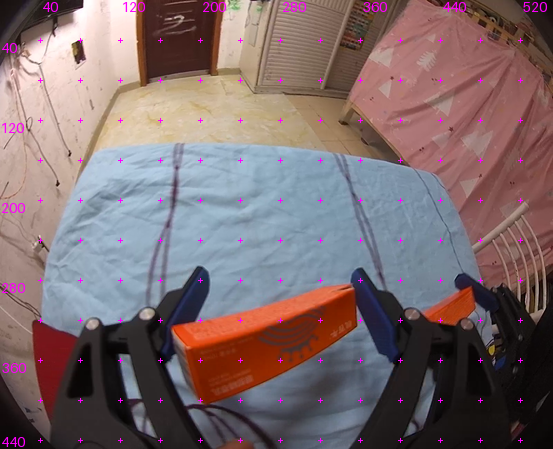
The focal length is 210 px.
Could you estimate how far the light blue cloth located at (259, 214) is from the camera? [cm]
20.2 cm
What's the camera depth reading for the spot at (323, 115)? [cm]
182.6 cm
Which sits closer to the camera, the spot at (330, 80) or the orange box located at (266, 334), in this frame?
the orange box located at (266, 334)
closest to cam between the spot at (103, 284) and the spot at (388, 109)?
the spot at (103, 284)
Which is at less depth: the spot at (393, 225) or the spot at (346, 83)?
the spot at (393, 225)
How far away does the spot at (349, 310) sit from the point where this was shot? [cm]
10.0 cm
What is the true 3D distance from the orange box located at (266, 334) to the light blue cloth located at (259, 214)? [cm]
14.2 cm
